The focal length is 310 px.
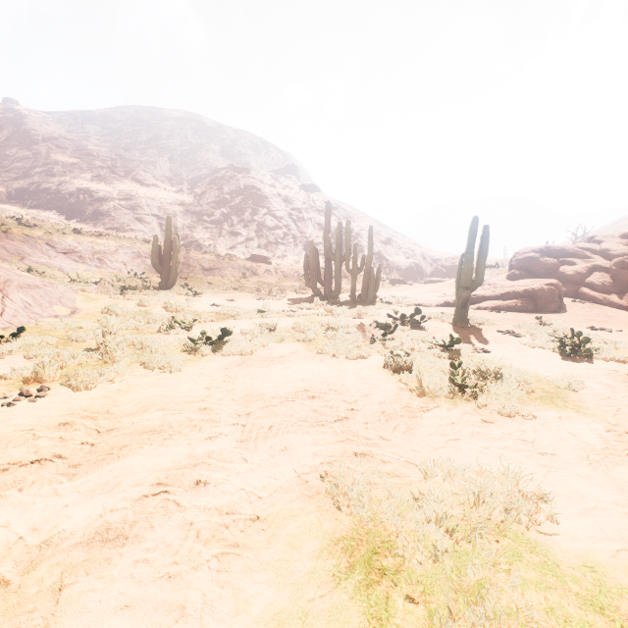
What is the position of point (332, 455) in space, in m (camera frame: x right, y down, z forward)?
(0.17, 1.34, 2.96)

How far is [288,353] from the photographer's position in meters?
6.48

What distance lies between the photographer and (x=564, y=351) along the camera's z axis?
7.17 metres

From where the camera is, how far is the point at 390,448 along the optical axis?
10.2 feet

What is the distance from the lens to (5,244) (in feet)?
54.8

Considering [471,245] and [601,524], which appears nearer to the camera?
[601,524]

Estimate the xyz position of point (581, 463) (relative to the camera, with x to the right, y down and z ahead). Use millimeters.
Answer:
(2506, 1403, 2943)

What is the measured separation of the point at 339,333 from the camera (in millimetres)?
7984

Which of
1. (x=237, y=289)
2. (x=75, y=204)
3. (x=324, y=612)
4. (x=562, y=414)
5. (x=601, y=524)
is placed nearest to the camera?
(x=324, y=612)

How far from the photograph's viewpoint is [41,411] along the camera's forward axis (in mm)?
3635

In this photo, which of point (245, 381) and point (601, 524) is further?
point (245, 381)

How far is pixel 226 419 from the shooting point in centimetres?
353

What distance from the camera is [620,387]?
16.7 feet

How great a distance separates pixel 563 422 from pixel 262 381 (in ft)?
13.1

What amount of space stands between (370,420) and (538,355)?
5.47 m

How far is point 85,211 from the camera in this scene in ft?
144

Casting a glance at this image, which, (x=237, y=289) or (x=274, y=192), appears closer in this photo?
(x=237, y=289)

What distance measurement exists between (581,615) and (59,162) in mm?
74307

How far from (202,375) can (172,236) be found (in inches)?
593

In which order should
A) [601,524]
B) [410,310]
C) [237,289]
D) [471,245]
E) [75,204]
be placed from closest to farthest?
[601,524]
[471,245]
[410,310]
[237,289]
[75,204]

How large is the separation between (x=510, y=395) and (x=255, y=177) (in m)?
66.4

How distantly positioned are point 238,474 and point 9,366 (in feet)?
16.8

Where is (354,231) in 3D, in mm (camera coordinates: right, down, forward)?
(6582, -13401, 50750)
